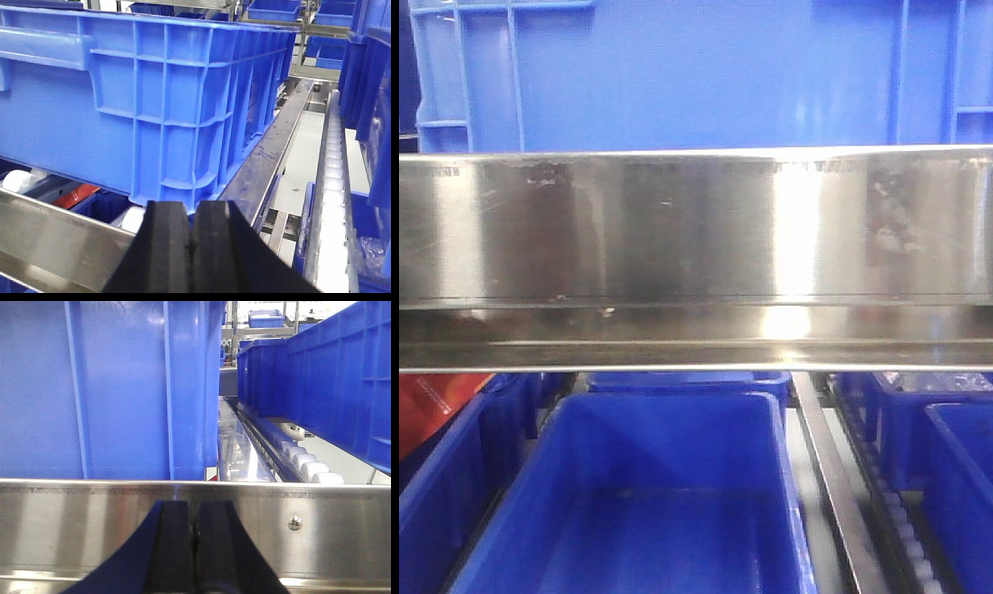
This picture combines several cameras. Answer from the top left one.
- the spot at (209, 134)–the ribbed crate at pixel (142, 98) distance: 0.068 meters
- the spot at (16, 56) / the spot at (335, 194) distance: 0.368 meters
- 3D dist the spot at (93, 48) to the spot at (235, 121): 0.171 meters
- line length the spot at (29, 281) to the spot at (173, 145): 0.172 meters
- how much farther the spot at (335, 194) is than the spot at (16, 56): 0.112 meters
